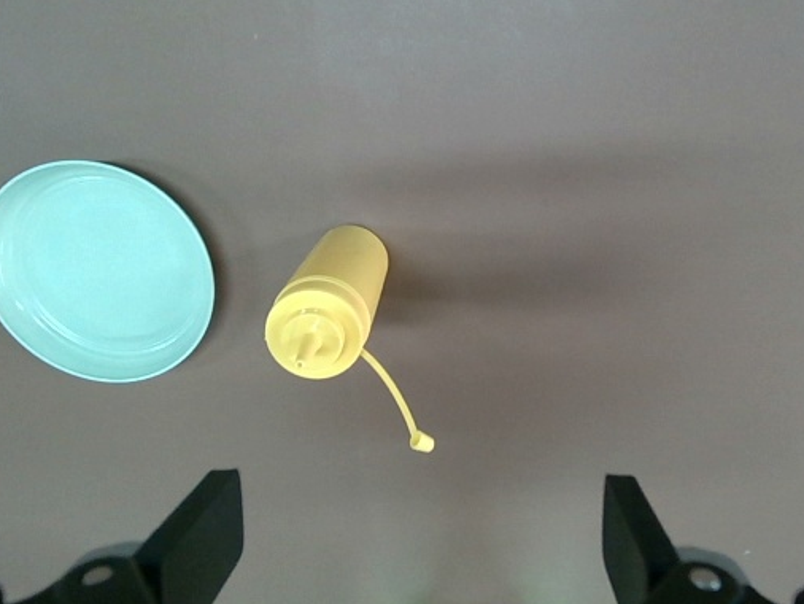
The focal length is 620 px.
What would you say the width of the mint-green plate is?
Options: 200 mm | 110 mm

200 mm

Please report the distance between the lens and the mint-green plate.
Options: 375 mm | 262 mm | 537 mm | 183 mm

537 mm

